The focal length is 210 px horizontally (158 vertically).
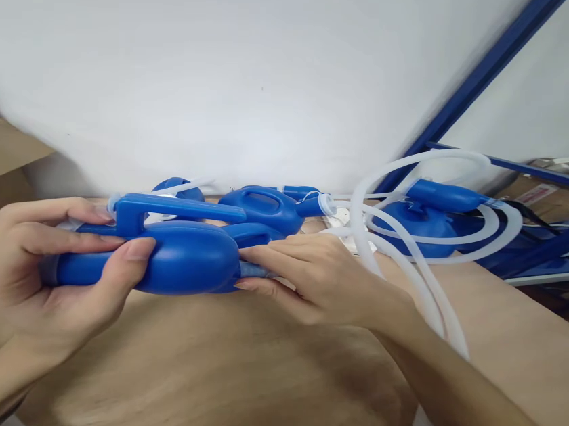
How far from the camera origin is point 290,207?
46.7 cm

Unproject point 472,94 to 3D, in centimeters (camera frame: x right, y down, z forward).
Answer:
(41.8, -36.8, 59.7)

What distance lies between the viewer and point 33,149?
293 millimetres

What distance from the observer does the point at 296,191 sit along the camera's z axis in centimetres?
64.0

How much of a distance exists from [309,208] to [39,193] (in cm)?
67.5

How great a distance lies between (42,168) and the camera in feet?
1.18

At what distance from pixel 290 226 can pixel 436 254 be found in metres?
0.31

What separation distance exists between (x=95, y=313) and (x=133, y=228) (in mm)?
60

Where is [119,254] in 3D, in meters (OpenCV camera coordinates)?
(-0.084, 0.030, 0.093)

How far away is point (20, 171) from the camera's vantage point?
1.102 ft

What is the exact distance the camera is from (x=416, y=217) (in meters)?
0.60

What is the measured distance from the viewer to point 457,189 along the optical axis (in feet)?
1.73

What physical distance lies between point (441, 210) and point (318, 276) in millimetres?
504

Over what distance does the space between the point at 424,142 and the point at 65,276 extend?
0.83 m

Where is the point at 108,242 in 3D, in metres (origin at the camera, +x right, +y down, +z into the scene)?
(-0.095, 0.023, 0.097)

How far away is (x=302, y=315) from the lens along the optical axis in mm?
171

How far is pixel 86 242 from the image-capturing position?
0.291ft
